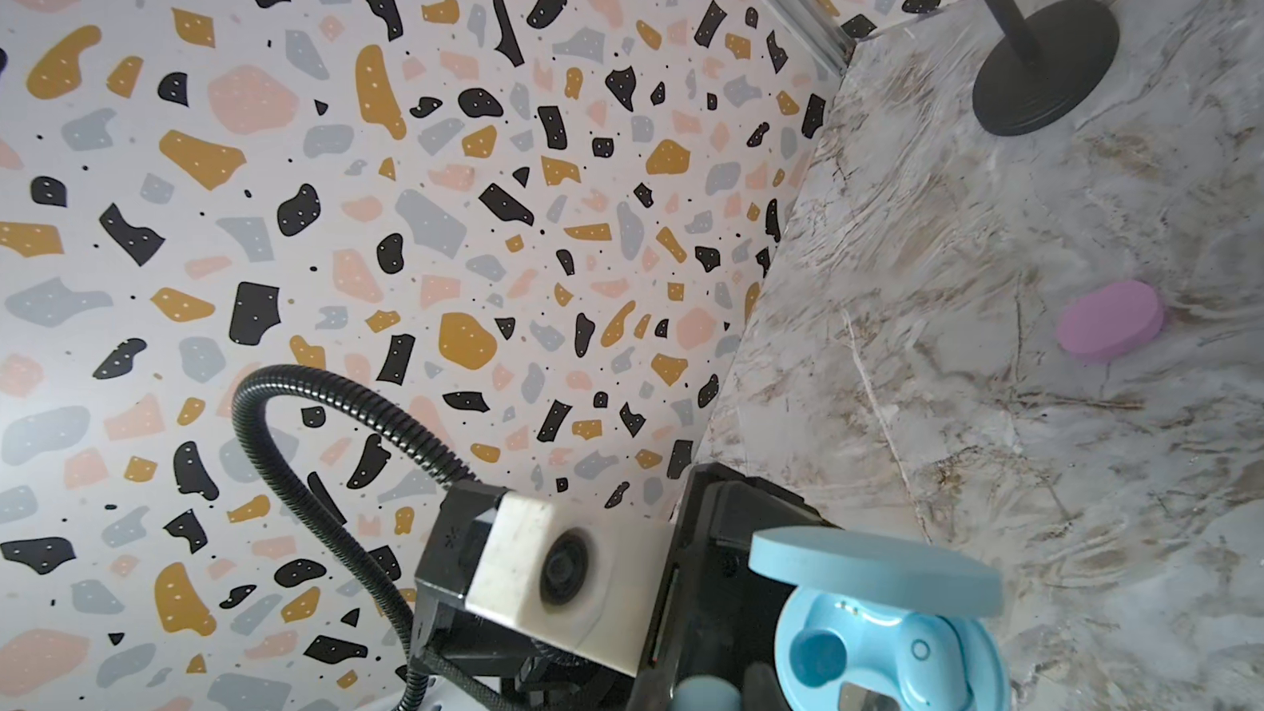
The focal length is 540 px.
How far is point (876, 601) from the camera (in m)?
0.110
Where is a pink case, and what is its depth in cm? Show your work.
Location: (1109, 323)
Edges: (1097, 290), (1124, 353)
Apparent size = √((1124 − 1097)² + (353 − 290)²) = 69 px
Real size ≈ 4.4 cm
Depth = focal length × real size ÷ apparent size = 540 × 4.4 ÷ 69 = 34.4 cm
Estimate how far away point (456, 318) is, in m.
0.598
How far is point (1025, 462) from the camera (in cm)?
39.6
